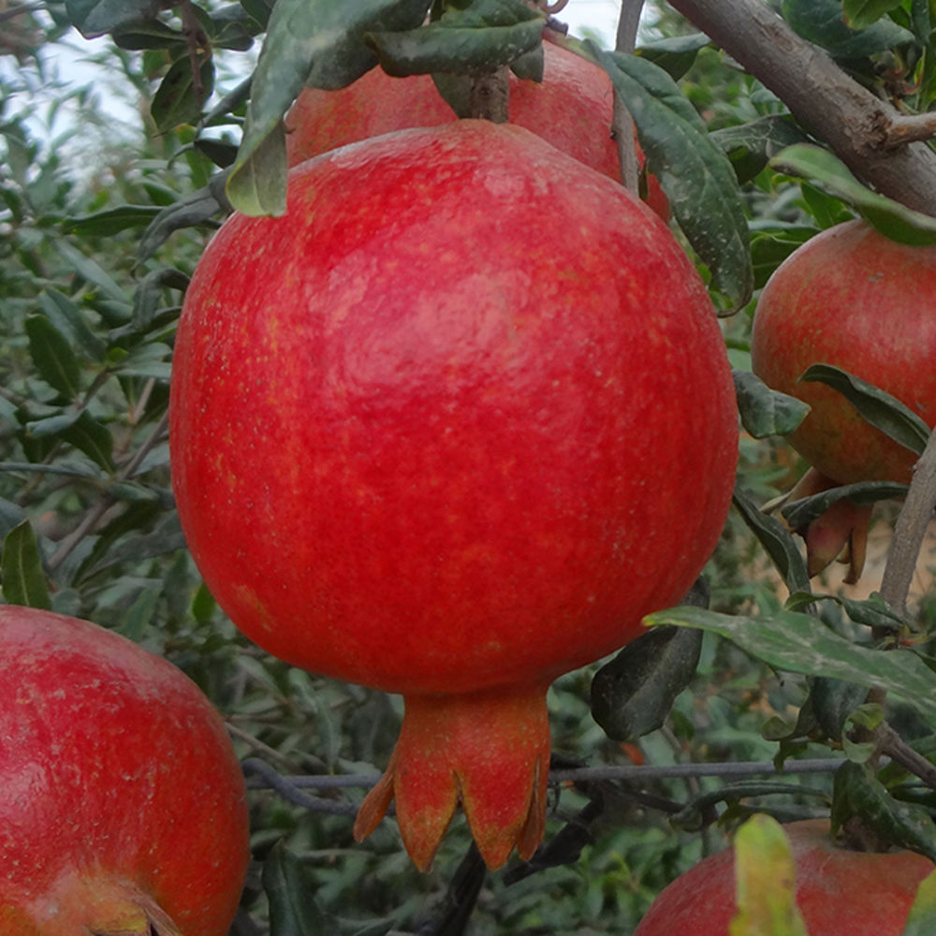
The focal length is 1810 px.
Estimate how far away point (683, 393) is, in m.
0.274
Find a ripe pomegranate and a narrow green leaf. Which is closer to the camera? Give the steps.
Ripe pomegranate: at (451, 446), depth ≈ 26.1 cm
Narrow green leaf: at (686, 169), depth ≈ 30.1 cm
Depths: 26.1 < 30.1
Closer: ripe pomegranate
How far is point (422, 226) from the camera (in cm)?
26.6
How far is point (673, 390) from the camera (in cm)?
27.2
